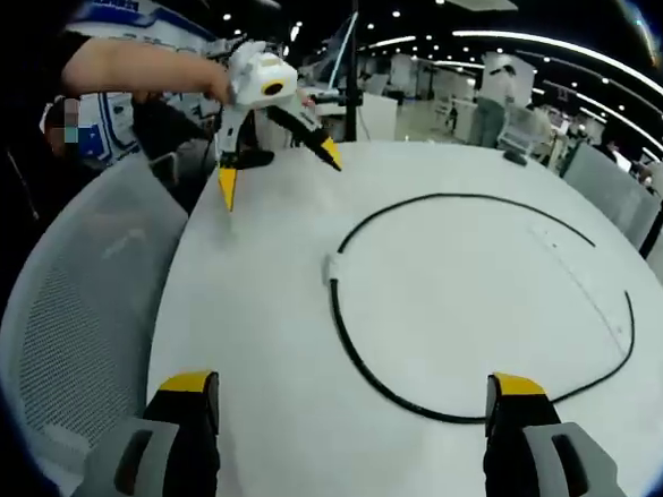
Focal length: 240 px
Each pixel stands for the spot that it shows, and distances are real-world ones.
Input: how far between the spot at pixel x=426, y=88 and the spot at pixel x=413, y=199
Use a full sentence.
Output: The vector from the spot at pixel x=426, y=88 to the spot at pixel x=413, y=199 has a length of 233.0 inches.
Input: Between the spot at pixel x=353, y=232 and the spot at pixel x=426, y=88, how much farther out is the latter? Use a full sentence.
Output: Behind the spot at pixel x=353, y=232, at a greater camera distance, sits the spot at pixel x=426, y=88, by 163.3 inches.
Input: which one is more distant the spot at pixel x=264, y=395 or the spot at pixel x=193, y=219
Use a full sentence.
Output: Of the spot at pixel x=264, y=395 and the spot at pixel x=193, y=219, the more distant from the viewpoint is the spot at pixel x=193, y=219.
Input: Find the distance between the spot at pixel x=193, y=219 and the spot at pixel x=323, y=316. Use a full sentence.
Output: The actual distance between the spot at pixel x=193, y=219 and the spot at pixel x=323, y=316 is close to 12.1 inches.
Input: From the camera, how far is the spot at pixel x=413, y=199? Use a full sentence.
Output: The spot at pixel x=413, y=199 is at a depth of 14.9 inches.
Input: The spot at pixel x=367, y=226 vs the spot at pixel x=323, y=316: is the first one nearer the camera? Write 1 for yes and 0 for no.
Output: 0
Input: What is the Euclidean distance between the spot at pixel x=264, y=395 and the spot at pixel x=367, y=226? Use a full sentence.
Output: The estimated distance from the spot at pixel x=367, y=226 to the spot at pixel x=264, y=395 is 9.8 inches.
